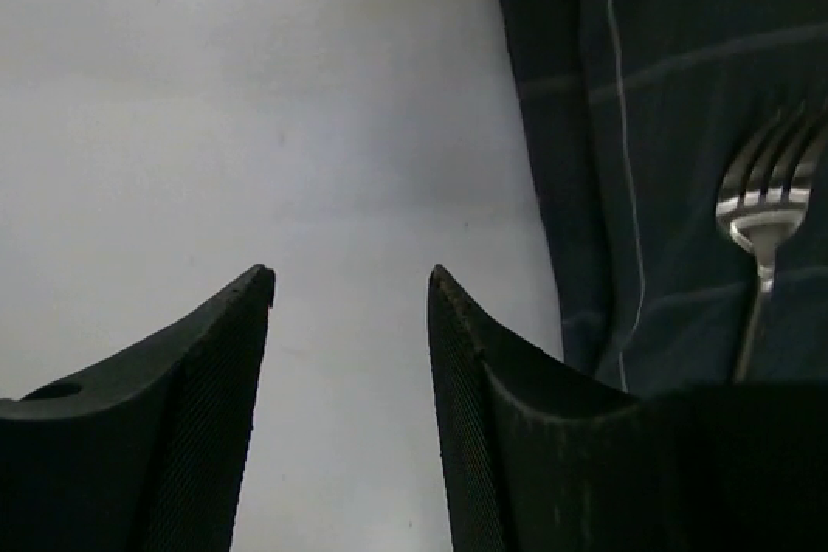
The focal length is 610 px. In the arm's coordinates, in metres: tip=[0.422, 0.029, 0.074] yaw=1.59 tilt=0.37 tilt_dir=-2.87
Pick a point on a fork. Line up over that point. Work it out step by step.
Fork: at (763, 200)
Where the gripper would land: (368, 171)
Error right in the picture ≈ 0.121 m
Error up in the picture ≈ 0.000 m
Picture right, in the arm's axes = (cos(yaw), sin(yaw)) = (cos(1.59), sin(1.59)) = (-0.019, 1.000)
Picture up, in the arm's axes = (-sin(yaw), cos(yaw)) = (-1.000, -0.019)
Move = error right * picture right + error up * picture up = 0.121 * (-0.019, 1.000) + 0.000 * (-1.000, -0.019) = (-0.002, 0.121) m
New position = tip + move = (0.422, 0.029) + (-0.002, 0.121) = (0.420, 0.150) m
Length of the move = sqrt((-0.002)^2 + 0.121^2) = 0.121 m
Lined up already (within 0.02 m)? 0.121 >= 0.02, so no
